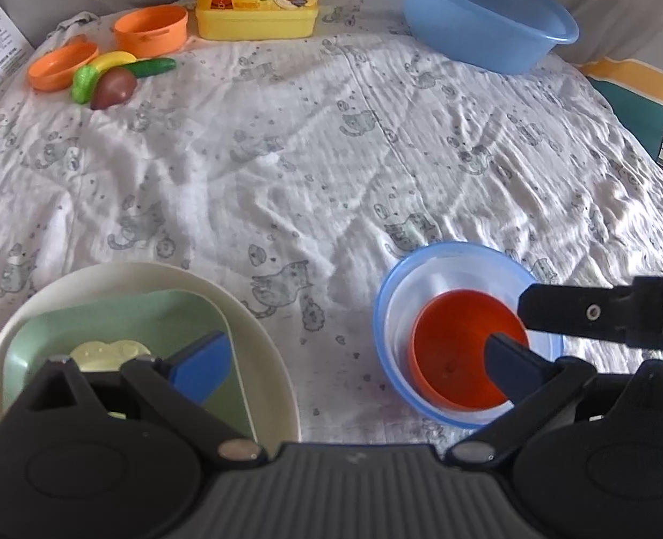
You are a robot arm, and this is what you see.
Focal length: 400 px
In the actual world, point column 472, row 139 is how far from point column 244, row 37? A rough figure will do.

about 29cm

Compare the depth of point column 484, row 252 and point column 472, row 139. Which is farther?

point column 472, row 139

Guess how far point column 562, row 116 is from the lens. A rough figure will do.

about 41cm

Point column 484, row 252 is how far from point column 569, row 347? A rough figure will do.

about 10cm

